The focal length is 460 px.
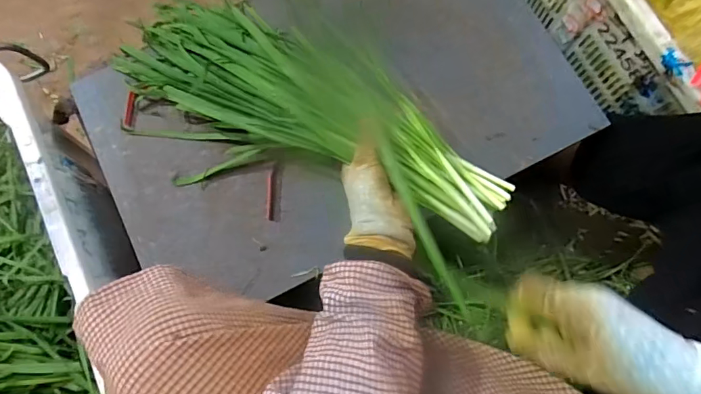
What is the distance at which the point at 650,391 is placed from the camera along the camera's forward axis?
329 mm

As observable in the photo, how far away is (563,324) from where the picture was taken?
1.165ft

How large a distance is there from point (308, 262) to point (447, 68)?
1.037 feet

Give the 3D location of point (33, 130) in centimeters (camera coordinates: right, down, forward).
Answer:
(-37.6, -7.8, 53.0)

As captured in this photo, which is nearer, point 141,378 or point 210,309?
point 141,378

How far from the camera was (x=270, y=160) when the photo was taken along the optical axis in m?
0.569

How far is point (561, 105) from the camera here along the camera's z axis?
0.593m

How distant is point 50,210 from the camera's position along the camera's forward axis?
505mm

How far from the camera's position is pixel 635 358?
0.332 m

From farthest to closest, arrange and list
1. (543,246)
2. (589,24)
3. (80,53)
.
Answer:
(80,53)
(543,246)
(589,24)

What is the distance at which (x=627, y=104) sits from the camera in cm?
65.9

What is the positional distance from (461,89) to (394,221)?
0.260 meters

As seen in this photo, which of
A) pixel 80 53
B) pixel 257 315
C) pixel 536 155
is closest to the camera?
pixel 257 315

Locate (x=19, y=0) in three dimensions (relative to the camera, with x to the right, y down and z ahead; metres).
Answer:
(-0.765, -0.455, 1.026)

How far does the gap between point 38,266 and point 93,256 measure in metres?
0.062

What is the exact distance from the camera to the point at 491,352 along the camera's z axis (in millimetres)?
456

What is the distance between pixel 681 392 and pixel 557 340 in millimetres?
78

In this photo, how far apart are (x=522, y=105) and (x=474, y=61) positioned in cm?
8.5

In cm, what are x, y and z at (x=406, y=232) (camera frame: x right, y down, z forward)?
(5.4, 3.4, 44.6)

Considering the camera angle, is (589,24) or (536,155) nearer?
(536,155)

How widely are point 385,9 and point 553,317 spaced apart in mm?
451

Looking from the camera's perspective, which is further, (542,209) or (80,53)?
(80,53)

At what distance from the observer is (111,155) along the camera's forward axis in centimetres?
57.2
